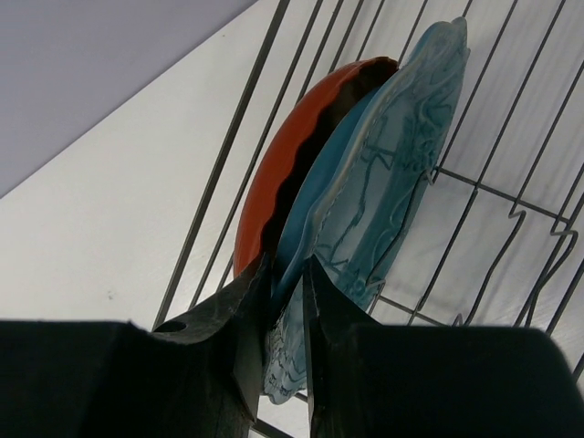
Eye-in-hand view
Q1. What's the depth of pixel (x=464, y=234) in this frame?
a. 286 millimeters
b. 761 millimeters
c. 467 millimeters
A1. a. 286 millimeters

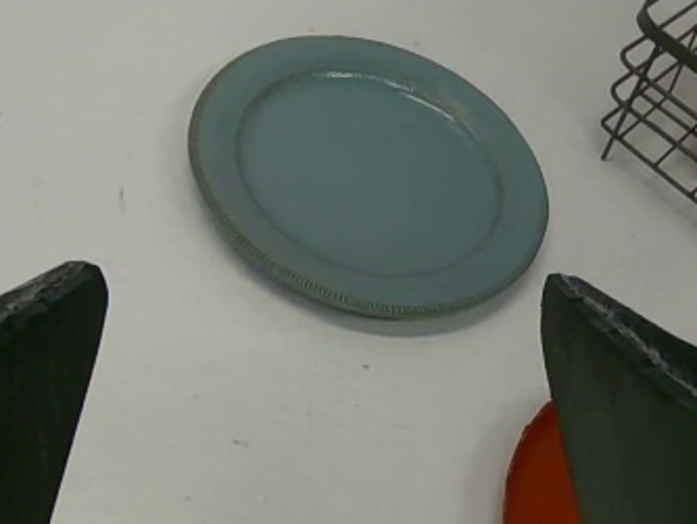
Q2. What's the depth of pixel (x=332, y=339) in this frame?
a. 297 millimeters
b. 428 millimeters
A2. b. 428 millimeters

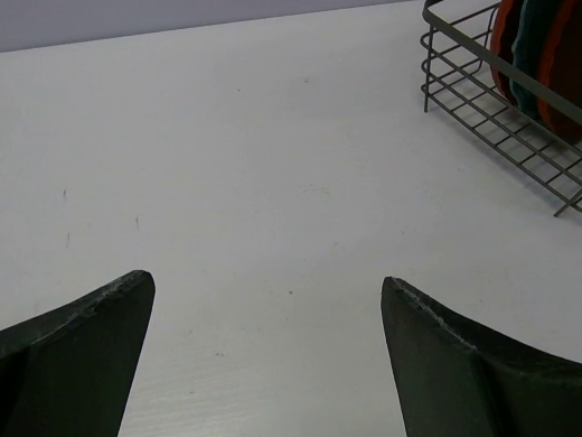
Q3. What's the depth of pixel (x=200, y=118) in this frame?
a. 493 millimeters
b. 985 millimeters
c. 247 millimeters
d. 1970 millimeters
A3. a. 493 millimeters

